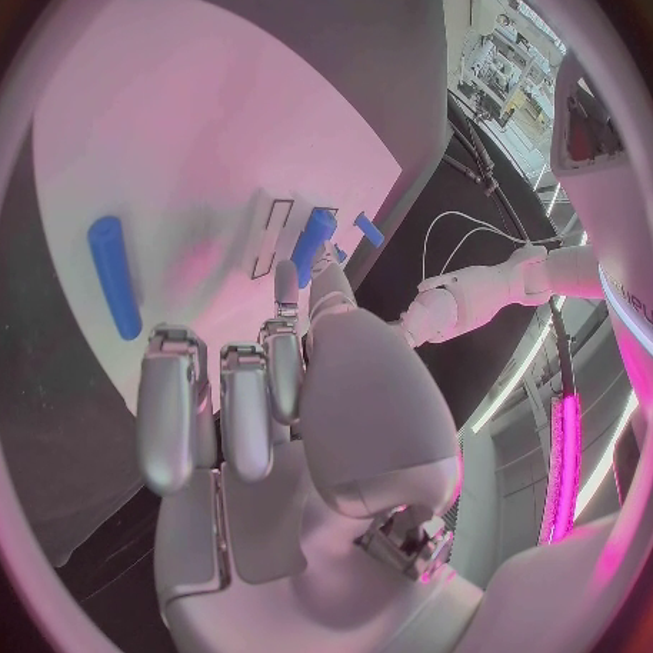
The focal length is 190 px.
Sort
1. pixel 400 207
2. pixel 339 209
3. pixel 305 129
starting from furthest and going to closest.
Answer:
pixel 400 207, pixel 339 209, pixel 305 129

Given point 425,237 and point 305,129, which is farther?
point 425,237

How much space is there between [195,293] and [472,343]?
1.167 metres

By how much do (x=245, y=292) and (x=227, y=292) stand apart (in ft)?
0.073

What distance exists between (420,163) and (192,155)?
469 millimetres

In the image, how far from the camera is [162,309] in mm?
94

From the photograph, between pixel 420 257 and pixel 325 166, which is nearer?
pixel 325 166

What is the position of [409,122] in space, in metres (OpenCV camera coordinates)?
(0.111, -0.214, 0.185)

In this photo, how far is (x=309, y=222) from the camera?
139mm

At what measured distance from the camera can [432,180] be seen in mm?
573

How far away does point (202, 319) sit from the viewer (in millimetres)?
135

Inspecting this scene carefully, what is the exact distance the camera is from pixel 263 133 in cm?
7.9

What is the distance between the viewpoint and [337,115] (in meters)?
0.105

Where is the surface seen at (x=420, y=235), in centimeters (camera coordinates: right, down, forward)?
(37.0, -28.5, 67.0)

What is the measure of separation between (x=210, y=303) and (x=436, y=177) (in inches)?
30.71

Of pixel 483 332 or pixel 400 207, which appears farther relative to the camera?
pixel 483 332

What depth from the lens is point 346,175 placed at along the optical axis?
0.167 metres

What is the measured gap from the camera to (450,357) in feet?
3.075

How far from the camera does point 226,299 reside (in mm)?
148

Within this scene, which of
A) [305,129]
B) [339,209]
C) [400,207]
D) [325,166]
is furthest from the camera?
[400,207]

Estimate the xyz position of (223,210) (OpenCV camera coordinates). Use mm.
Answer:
(-59, -53, 93)

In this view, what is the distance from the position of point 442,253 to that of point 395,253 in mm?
193

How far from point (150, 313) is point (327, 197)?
165 mm
